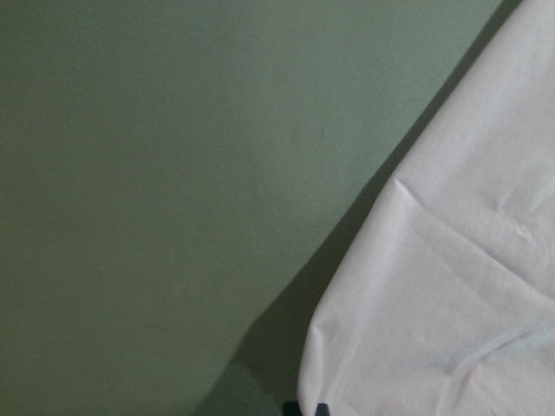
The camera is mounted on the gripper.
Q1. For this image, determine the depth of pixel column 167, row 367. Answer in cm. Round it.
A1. approximately 17 cm

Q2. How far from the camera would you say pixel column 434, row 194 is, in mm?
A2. approximately 185 mm

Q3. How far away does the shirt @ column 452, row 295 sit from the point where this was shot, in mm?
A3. approximately 184 mm

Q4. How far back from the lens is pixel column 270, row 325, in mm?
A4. approximately 177 mm

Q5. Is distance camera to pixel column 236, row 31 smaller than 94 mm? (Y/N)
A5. N

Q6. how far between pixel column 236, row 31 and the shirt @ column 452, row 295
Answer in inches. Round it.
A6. approximately 6 in

